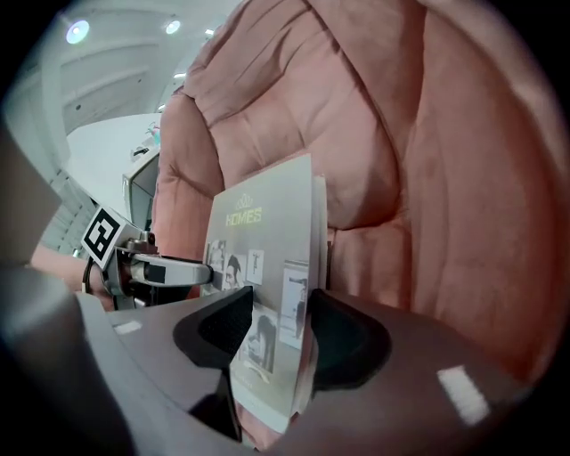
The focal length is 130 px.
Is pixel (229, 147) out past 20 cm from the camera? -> Yes
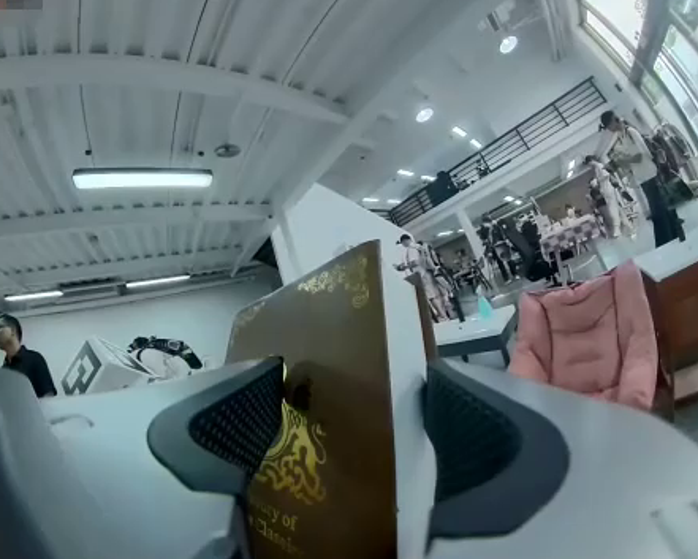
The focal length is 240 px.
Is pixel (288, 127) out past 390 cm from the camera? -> No
